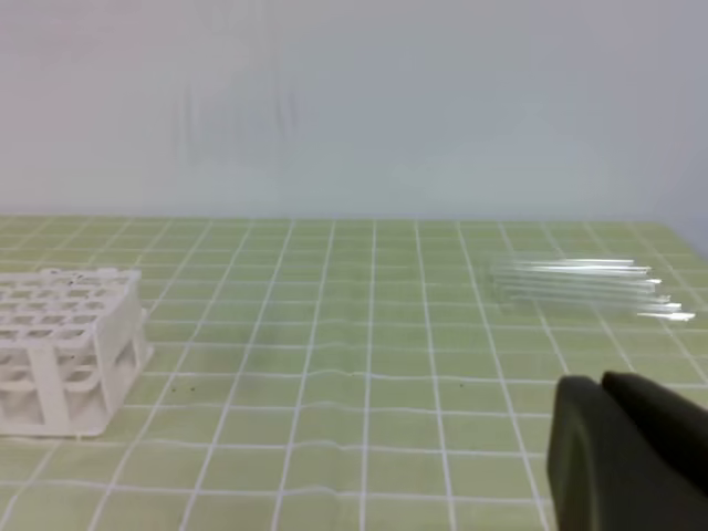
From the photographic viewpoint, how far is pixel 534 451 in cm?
39.7

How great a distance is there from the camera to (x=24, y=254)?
2.266 ft

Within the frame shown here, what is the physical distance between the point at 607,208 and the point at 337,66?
1.142 ft

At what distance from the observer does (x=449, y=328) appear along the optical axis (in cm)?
53.8

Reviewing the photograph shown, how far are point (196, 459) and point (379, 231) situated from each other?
0.411 meters

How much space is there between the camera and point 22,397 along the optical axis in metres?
0.407

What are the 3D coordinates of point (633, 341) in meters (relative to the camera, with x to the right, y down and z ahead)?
(0.223, 0.043, 0.519)

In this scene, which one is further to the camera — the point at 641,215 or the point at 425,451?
the point at 641,215

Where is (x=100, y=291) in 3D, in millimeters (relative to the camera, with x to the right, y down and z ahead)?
(-164, 4, 457)

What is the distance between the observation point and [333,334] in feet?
1.734

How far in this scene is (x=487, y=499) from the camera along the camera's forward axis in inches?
14.23

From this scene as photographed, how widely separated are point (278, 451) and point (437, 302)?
0.235 meters

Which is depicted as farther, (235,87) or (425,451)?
(235,87)

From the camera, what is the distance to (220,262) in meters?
0.667

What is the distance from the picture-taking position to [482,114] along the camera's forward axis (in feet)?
2.426

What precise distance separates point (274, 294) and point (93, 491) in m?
0.263

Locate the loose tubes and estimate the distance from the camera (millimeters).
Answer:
(586,283), 619 millimeters

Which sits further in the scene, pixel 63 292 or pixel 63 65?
pixel 63 65
